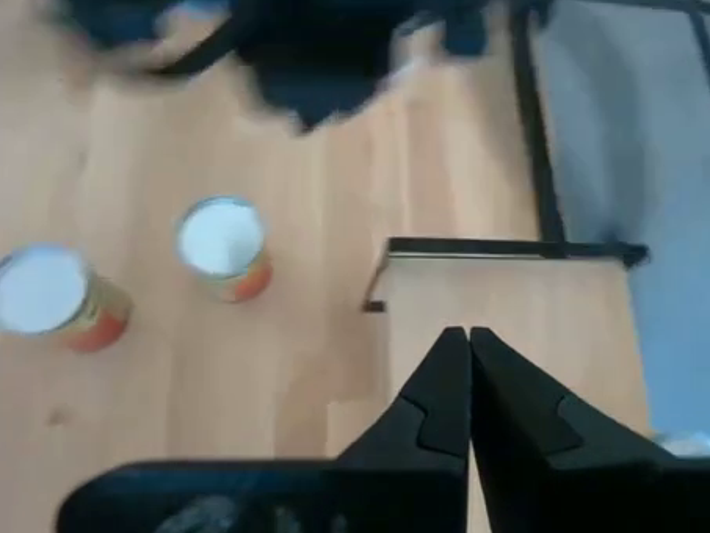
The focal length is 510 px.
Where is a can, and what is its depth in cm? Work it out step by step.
Location: (49, 298)
Edge pixels: (46, 338), (71, 250)
Span in pixels = √((71 − 46)² + (338 − 250)²) = 91 px
True span ≈ 6.7 cm
Depth = focal length × true span ÷ span in pixels = 510 × 6.7 ÷ 91 = 37.5 cm
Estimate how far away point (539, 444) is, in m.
0.062
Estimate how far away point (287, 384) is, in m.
0.479
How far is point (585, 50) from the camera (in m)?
1.797
